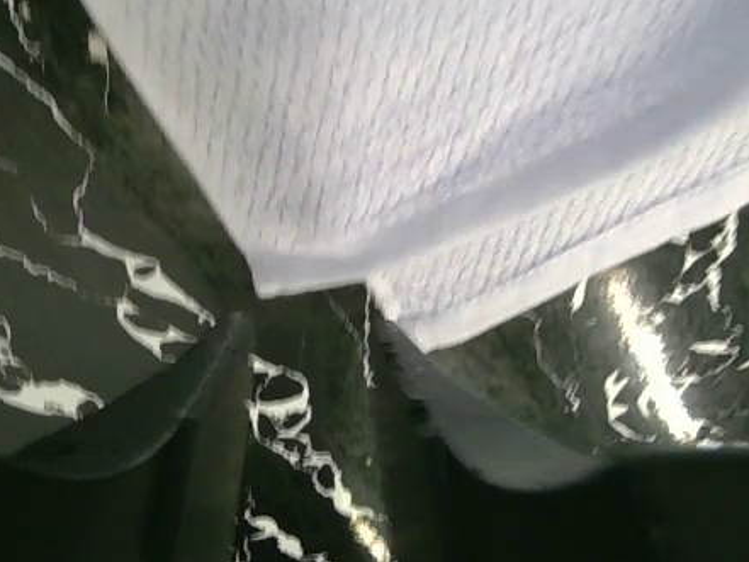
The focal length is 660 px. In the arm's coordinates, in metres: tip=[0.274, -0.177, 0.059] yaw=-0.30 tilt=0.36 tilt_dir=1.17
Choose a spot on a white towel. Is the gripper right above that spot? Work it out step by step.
White towel: pixel (454, 70)
Spot straight below the gripper: (305, 232)
Gap right in the image ≈ 0.037 m
Gap up in the image ≈ 0.048 m
Image right, in the arm's axes = (cos(yaw), sin(yaw)) = (cos(-0.30), sin(-0.30)) = (0.955, -0.296)
Image up, in the arm's axes = (-sin(yaw), cos(yaw)) = (0.296, 0.955)
Move = gap right × image right + gap up × image up = 0.037 × (0.955, -0.296) + 0.048 × (0.296, 0.955) = (0.050, 0.035) m
New position = tip + move = (0.274, -0.177) + (0.050, 0.035) = (0.324, -0.142) m
Length of the move = √(0.050² + 0.035²) = 0.061 m
Lined up (within 0.02 m)? 0.061 ≥ 0.02, so no
